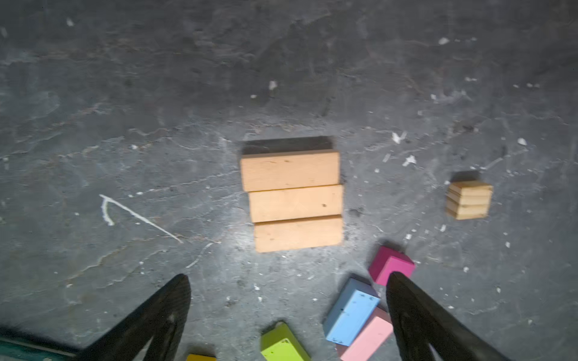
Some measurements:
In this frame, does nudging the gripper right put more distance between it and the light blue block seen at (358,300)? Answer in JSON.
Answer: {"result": false}
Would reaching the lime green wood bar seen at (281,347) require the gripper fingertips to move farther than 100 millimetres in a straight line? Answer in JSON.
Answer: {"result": true}
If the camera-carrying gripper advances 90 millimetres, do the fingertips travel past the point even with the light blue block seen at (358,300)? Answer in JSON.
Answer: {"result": true}
